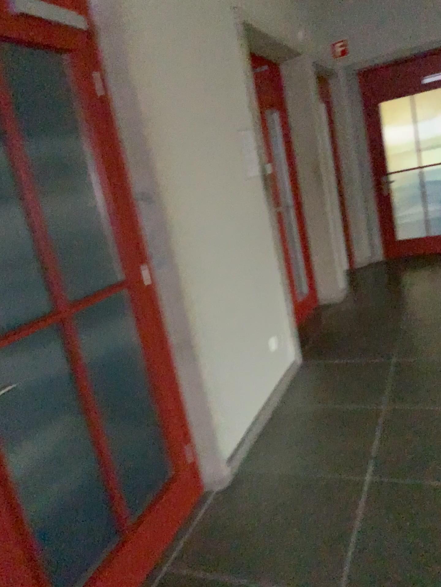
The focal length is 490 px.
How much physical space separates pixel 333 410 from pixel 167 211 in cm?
155

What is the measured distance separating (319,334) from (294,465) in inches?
72.9

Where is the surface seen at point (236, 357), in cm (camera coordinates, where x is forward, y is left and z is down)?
(278, -10, 40)

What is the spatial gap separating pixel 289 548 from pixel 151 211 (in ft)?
4.82

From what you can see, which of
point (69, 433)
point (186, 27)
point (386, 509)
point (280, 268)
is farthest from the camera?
point (280, 268)

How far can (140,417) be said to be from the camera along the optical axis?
2.04 m

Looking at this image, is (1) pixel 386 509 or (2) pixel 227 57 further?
(2) pixel 227 57

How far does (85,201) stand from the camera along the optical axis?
2041 mm

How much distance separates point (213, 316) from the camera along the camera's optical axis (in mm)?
2578

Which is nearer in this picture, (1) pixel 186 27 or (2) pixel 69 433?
(2) pixel 69 433

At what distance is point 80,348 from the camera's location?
173 cm

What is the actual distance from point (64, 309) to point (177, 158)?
105 centimetres

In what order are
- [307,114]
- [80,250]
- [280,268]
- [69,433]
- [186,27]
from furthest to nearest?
[307,114], [280,268], [186,27], [80,250], [69,433]

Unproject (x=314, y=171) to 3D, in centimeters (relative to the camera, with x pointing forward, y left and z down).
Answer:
(487, -94, -114)

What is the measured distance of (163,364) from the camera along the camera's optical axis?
2193 millimetres

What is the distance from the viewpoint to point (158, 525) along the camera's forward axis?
2.07 metres

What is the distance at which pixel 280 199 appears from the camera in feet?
15.3

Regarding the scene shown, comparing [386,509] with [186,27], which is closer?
[386,509]

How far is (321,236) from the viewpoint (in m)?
4.94

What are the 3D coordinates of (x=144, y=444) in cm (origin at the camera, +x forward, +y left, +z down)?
(228, 34, 73)

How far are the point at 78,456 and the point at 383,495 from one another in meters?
1.28

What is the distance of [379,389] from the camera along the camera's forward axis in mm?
3020

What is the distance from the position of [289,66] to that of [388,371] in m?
2.95
